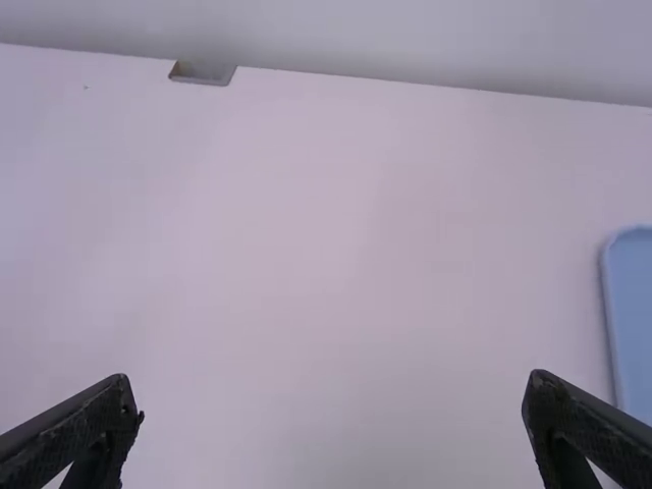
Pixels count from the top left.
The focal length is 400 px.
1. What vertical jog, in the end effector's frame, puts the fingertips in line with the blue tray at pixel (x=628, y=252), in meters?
down 0.053
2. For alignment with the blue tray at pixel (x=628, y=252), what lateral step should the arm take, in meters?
right 0.215
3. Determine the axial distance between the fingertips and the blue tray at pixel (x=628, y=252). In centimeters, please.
18.6
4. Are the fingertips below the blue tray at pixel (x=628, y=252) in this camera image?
yes
